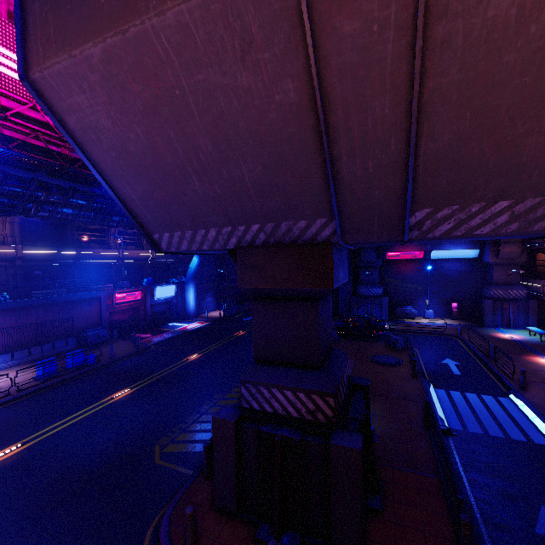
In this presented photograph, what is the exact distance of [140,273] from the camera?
37.9m

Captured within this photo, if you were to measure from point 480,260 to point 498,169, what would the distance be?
103 ft

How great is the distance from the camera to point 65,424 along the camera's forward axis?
491 inches

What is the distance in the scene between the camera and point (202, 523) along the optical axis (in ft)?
24.1

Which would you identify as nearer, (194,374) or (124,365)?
(194,374)

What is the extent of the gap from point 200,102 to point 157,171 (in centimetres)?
213

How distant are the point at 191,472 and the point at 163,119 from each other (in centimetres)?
1073

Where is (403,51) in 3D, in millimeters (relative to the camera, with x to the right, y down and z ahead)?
(1832, -3096, 3818)

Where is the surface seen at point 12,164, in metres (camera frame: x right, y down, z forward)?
(-13.72, -5.68, 14.38)

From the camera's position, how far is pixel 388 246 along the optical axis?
32.5 m

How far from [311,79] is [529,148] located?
3.60 meters

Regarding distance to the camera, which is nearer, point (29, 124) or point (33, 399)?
point (33, 399)

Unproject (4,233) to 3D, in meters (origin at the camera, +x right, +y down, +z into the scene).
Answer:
(-23.69, -3.43, 24.11)

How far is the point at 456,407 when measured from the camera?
42.9 ft

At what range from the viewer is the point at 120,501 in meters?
8.32

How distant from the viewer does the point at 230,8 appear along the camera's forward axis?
3.94m

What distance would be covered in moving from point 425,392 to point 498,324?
1902 cm

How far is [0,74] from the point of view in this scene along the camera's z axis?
891 inches

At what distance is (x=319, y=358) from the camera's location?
7.43 metres

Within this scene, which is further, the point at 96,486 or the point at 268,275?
the point at 96,486

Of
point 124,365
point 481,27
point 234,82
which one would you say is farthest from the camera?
point 124,365

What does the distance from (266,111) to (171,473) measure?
1129 centimetres

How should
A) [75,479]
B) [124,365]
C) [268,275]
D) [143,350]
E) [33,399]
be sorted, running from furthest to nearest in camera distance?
[143,350]
[124,365]
[33,399]
[75,479]
[268,275]
